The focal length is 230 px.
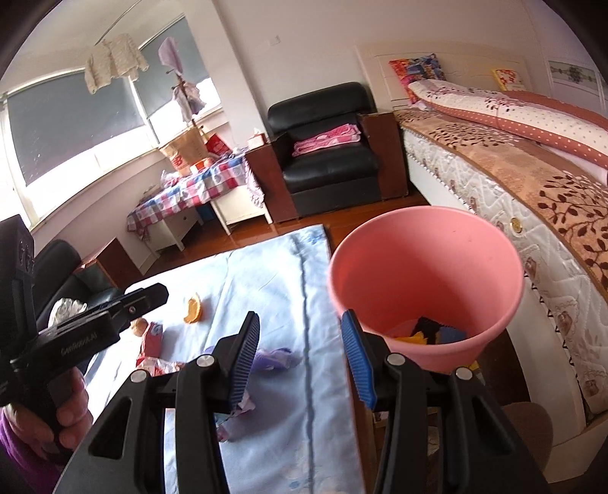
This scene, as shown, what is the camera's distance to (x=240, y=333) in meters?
0.10

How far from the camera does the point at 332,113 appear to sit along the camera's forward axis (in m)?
1.48

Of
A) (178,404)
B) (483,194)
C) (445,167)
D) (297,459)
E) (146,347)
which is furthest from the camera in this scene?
(445,167)

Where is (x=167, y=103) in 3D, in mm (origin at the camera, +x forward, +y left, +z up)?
(1713, 1387, 1601)

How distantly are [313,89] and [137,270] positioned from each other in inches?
71.41

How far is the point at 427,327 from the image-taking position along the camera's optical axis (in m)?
0.37

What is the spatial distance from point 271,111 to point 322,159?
2.474 feet

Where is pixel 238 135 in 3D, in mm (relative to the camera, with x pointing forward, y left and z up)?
(1786, 555, 1077)

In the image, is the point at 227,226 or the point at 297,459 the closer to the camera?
the point at 297,459

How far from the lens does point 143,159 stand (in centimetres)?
179.1

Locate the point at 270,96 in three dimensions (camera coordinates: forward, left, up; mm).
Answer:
(1613, 267, 1360)

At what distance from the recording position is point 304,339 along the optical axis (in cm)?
23.5

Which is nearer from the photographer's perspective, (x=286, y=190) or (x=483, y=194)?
(x=483, y=194)

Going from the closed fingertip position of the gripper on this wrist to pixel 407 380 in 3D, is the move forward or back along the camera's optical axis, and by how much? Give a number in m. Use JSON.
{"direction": "back", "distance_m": 0.065}

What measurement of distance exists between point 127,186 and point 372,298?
2254mm

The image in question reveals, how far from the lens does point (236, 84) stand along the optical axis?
1494mm

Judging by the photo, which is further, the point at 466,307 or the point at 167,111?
the point at 167,111

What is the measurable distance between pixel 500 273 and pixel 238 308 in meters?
0.35

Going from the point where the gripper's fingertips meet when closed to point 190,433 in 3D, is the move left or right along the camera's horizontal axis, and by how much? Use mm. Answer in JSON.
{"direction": "left", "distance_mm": 30}

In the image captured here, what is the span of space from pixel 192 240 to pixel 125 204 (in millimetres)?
755

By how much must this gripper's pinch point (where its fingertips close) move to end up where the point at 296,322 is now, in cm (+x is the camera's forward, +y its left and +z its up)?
(13.1, 0.8, -3.6)

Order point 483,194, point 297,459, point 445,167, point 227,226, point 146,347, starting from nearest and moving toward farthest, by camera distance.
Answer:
point 297,459, point 146,347, point 483,194, point 445,167, point 227,226

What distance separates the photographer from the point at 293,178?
4.350 feet

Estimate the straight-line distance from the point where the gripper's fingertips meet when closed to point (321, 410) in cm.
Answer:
9.9

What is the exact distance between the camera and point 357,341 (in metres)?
0.09

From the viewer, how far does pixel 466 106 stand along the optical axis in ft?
2.21

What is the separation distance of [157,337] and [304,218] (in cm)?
130.3
